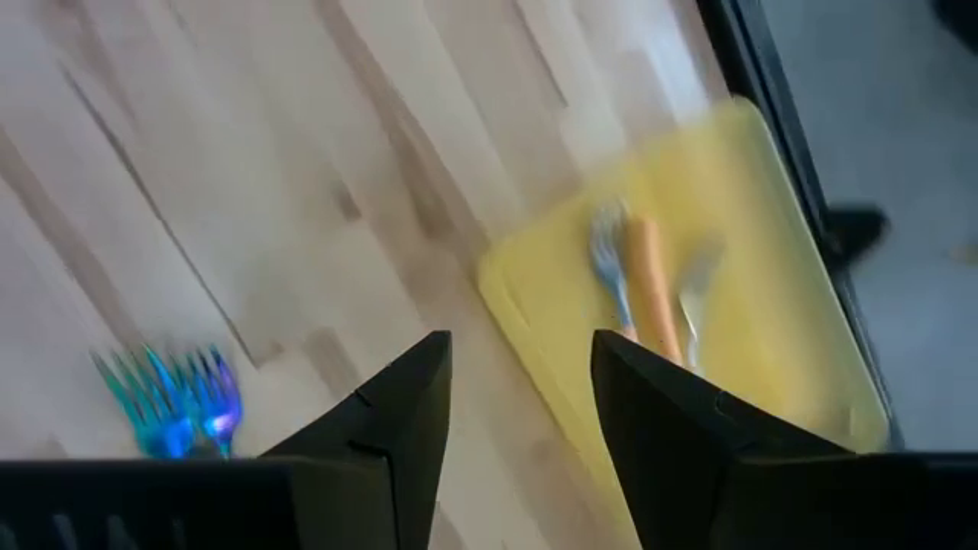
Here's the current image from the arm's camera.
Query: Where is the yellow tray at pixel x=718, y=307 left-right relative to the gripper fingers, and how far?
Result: For the yellow tray at pixel x=718, y=307: 158 mm right.
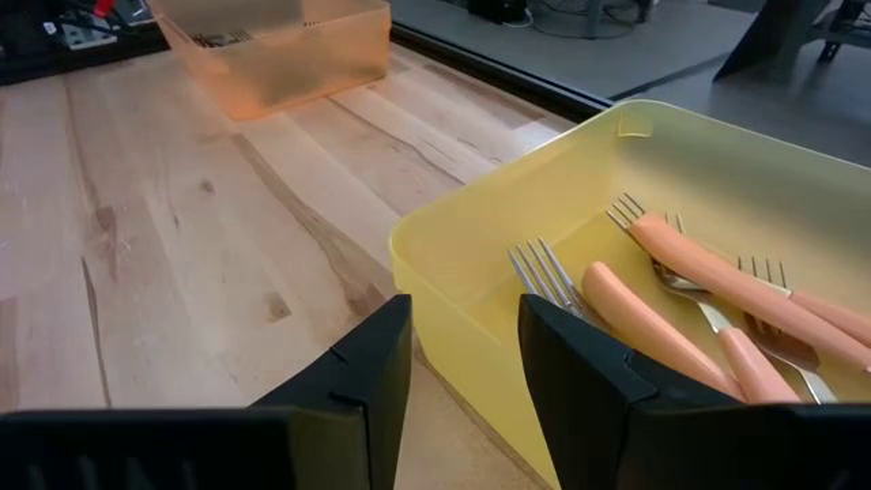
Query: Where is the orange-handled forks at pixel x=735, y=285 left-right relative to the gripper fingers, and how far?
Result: For the orange-handled forks at pixel x=735, y=285: 130 mm right.
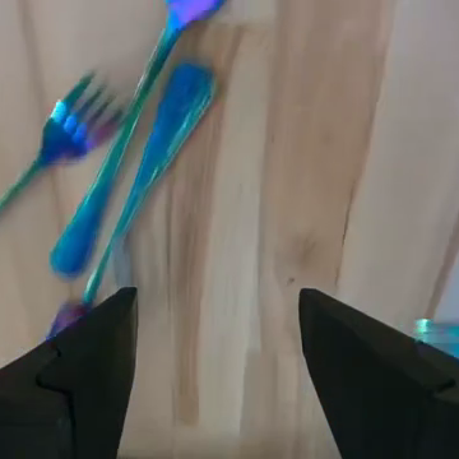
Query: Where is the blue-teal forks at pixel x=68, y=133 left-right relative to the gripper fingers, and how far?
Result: For the blue-teal forks at pixel x=68, y=133: 63 mm left.
